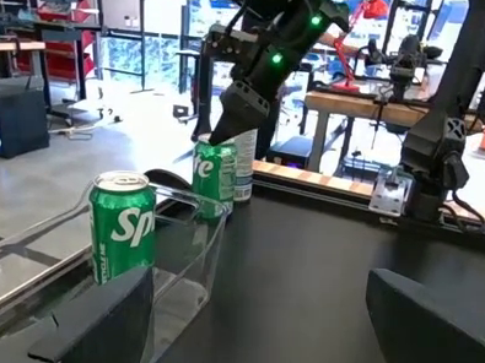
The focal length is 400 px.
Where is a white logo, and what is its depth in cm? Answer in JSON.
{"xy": [138, 227], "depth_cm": 39.8}
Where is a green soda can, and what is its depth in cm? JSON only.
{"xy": [214, 158], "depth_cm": 57.4}
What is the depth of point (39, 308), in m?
0.413
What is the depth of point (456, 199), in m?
0.666
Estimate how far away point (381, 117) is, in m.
1.764
